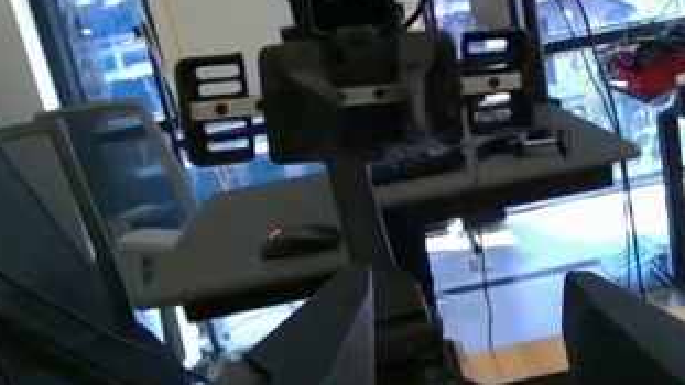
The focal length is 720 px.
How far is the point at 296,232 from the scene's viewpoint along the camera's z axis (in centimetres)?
116.1

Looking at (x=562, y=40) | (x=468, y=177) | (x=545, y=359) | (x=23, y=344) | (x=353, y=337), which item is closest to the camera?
(x=353, y=337)

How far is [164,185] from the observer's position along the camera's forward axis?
7.226ft

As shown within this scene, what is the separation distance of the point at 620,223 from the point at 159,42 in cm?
226.4

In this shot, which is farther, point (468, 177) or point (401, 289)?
point (468, 177)

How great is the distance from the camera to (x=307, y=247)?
44.57 inches

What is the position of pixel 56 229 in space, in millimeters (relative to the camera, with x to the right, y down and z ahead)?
(-757, 98, 1997)

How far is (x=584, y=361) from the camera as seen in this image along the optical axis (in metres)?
0.092

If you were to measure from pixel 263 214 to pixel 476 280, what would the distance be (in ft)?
6.080

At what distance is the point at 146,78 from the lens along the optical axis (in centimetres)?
361.1

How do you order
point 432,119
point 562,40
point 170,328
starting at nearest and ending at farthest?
point 432,119
point 170,328
point 562,40

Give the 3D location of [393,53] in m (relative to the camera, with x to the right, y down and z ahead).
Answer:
(0.027, -0.072, 0.366)

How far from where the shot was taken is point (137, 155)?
2.164 m

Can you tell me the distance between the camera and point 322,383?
6.9 centimetres

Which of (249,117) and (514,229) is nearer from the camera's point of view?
(249,117)

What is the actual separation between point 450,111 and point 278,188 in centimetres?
119.0

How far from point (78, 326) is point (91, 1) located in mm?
3192

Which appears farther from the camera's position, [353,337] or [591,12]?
[591,12]

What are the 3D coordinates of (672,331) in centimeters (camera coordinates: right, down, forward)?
(3.8, 1.6, 7.9)

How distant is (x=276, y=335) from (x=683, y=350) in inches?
1.75

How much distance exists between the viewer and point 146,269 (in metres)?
1.892

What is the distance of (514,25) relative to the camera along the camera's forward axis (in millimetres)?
1079

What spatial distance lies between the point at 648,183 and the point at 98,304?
2228 millimetres
